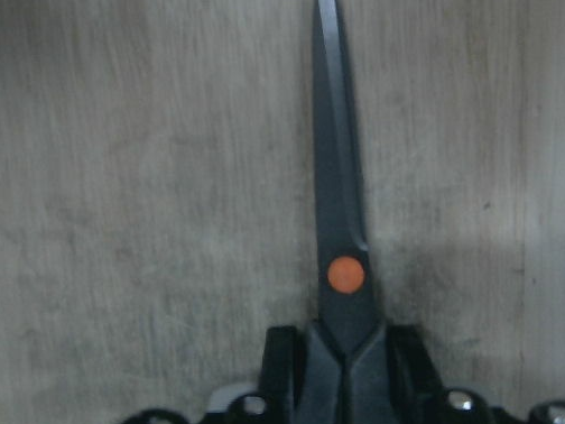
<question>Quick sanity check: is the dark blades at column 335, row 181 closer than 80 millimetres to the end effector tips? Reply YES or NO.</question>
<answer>YES</answer>
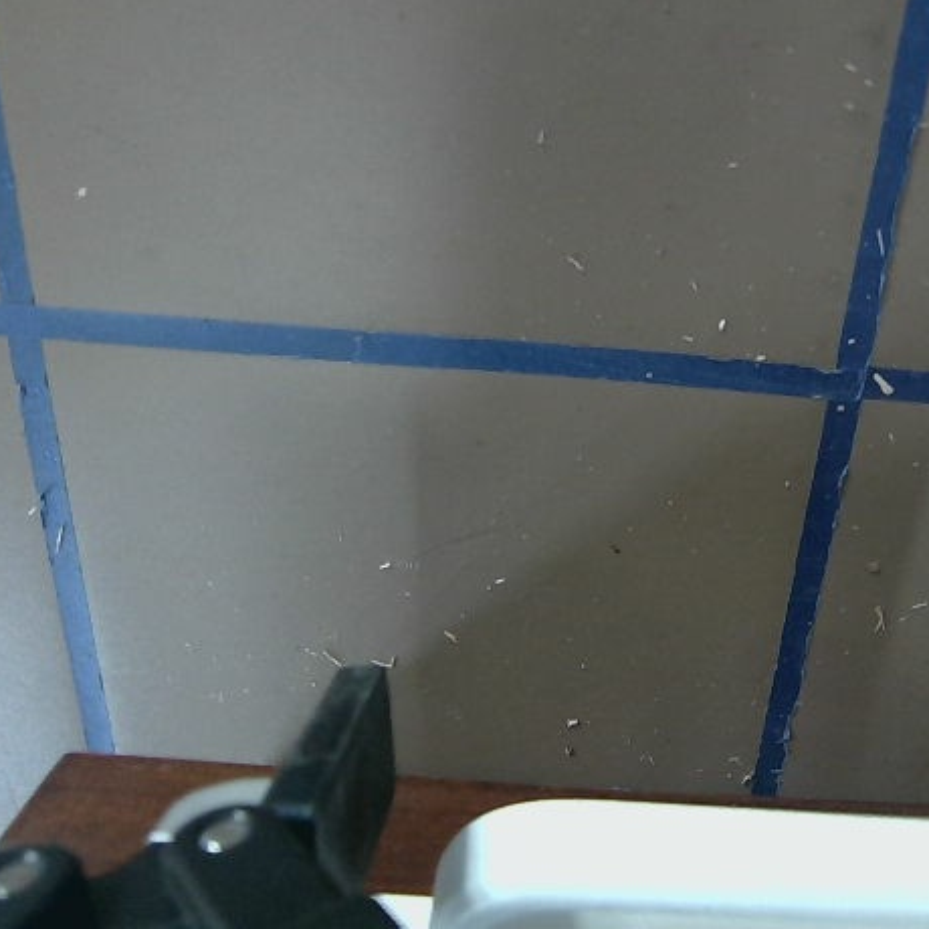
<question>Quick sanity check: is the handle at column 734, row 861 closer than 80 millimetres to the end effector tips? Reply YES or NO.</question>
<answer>YES</answer>
